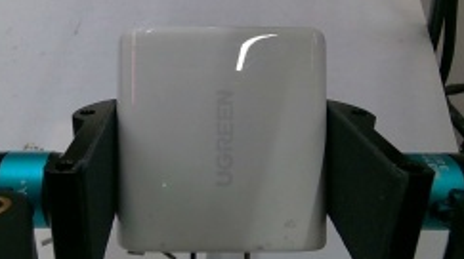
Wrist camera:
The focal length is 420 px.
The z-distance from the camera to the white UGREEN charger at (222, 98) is 8.1 centimetres.
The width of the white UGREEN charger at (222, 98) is 4.1 centimetres.
